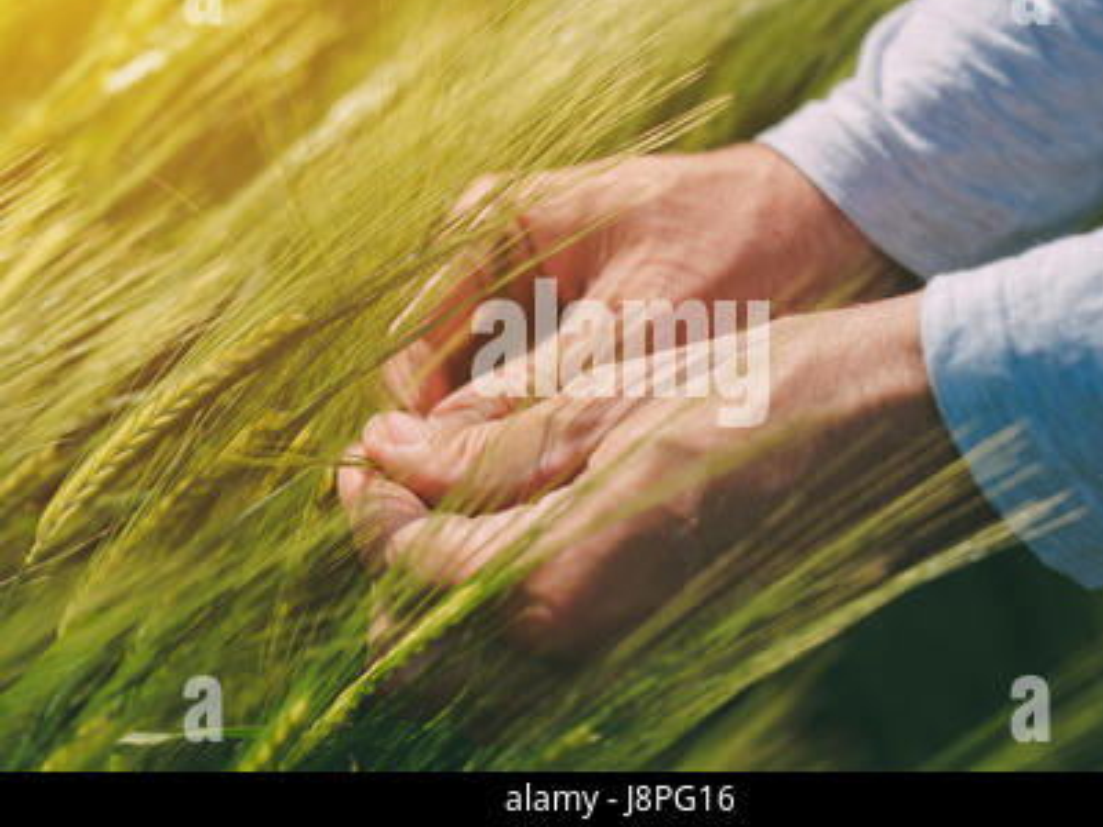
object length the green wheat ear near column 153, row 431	10 cm
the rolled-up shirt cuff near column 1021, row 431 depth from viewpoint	49 cm
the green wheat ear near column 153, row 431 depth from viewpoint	43 cm
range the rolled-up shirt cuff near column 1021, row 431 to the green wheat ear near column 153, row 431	25 cm
